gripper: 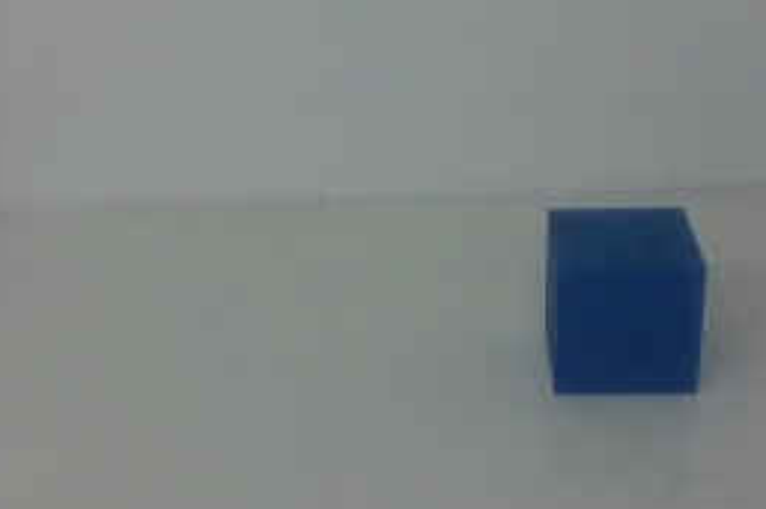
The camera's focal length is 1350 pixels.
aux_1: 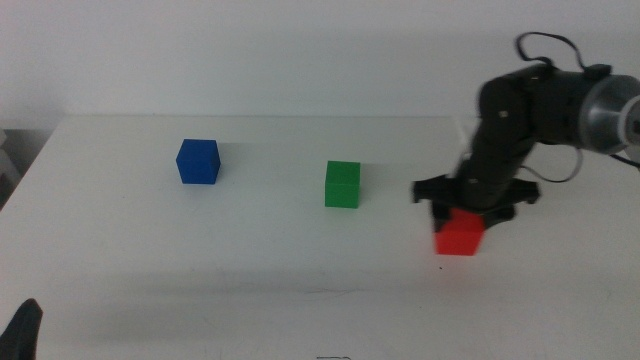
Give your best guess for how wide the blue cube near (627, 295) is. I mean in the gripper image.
About 2.1in across.
